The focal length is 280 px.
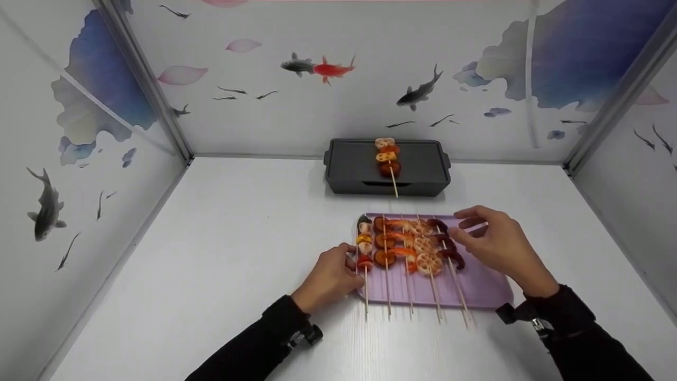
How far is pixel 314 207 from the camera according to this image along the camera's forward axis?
0.73m

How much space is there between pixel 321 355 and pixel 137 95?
778 millimetres

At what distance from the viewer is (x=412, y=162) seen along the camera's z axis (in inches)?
29.51

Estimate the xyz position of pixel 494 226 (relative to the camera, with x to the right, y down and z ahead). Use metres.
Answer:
(0.269, 0.062, 0.470)

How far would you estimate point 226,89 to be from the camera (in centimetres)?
78.5

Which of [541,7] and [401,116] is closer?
[541,7]

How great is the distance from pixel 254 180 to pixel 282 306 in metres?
0.43

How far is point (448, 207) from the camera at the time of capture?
720mm

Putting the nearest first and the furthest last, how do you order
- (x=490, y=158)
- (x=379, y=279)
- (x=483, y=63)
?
(x=379, y=279) < (x=483, y=63) < (x=490, y=158)

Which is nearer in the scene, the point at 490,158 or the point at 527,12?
the point at 527,12

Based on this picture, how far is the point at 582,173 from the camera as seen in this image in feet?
2.69

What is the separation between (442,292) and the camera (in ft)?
1.84

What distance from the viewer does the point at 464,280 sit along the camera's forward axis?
0.58 metres

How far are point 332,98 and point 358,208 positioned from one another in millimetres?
314

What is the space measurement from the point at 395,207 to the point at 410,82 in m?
0.33

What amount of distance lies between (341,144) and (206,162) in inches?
17.12

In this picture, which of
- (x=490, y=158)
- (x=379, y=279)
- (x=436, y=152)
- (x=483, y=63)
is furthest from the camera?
(x=490, y=158)

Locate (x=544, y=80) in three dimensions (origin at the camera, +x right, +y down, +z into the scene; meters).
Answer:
(0.520, -0.270, 0.692)

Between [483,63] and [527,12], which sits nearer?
[527,12]

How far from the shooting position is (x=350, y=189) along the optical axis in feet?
2.38

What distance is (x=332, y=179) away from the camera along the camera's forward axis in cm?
71.1

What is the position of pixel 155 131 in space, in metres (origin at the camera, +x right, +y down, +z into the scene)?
(-0.517, -0.168, 0.814)

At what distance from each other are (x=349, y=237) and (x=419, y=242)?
157 mm
